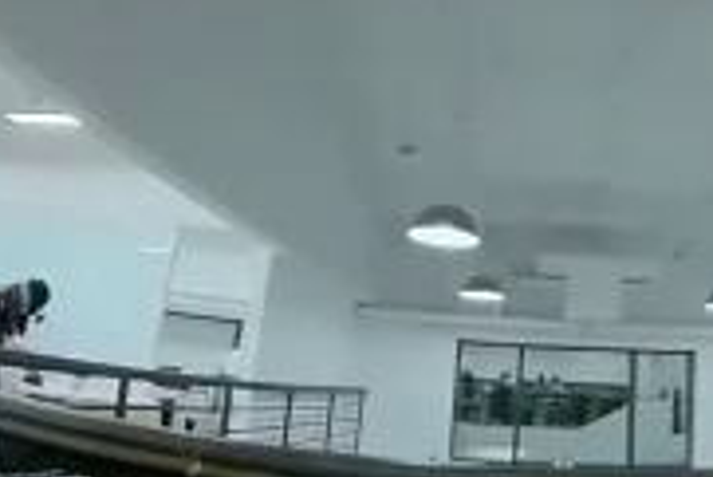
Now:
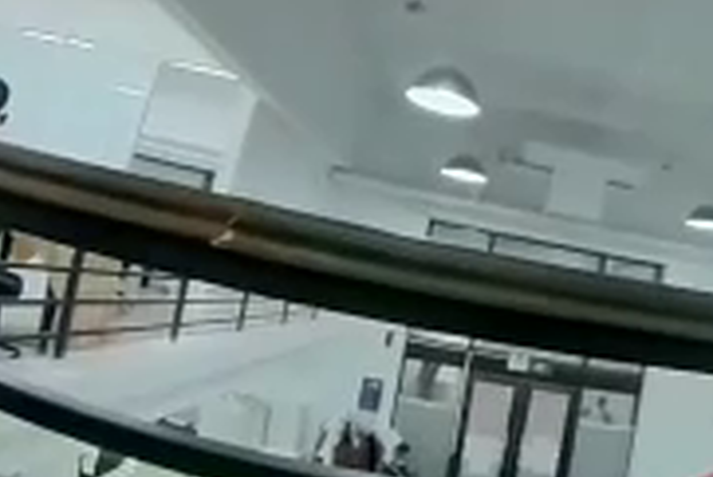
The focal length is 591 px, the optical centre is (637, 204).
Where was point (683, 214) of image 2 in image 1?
[702, 300]
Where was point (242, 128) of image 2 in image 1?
[263, 278]
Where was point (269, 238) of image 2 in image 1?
[224, 467]
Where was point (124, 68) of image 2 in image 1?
[146, 231]
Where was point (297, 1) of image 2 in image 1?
[295, 159]
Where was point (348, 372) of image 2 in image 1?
out of view
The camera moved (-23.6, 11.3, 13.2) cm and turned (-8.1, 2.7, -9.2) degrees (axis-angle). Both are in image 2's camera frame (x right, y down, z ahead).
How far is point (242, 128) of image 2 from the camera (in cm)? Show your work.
Same point in image 1: (263, 278)
Lens distortion: too large to triangulate
Estimated depth ≈ 422.8 cm
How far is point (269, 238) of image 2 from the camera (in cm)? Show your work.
Same point in image 1: (224, 467)
Lens distortion: too large to triangulate
Estimated depth ≈ 45.6 cm
